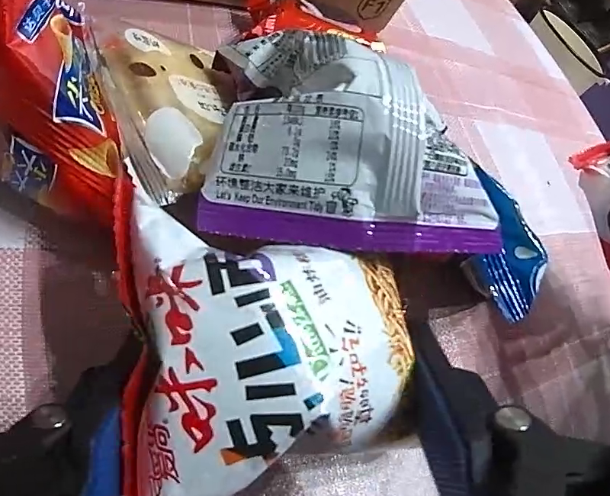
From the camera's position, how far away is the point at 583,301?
27.2cm

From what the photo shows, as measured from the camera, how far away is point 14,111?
125 millimetres

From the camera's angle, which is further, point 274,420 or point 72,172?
point 72,172

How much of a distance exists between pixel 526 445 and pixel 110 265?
15.1 centimetres

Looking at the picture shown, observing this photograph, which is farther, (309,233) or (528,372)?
(528,372)

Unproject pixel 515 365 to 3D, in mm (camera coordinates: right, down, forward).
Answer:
(109, 62, 224)

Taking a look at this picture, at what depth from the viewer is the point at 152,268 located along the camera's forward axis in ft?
0.346

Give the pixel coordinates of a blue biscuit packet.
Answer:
[508, 261]

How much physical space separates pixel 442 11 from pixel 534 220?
22.7 cm

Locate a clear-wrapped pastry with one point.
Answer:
(165, 108)

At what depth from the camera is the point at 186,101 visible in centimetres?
15.8

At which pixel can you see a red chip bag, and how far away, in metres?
(13,93), 0.122 metres

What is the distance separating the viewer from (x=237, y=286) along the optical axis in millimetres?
104

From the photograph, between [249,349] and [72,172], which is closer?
[249,349]

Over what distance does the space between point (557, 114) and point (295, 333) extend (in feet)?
1.323

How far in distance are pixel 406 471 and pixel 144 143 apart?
0.542ft

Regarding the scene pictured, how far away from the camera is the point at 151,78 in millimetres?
154

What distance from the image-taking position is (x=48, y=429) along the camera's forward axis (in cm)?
7.6

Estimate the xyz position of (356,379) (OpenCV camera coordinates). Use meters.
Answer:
(0.011, 0.029, 0.102)

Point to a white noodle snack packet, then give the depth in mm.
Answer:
[249, 375], 96 mm

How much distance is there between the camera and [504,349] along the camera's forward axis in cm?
22.7
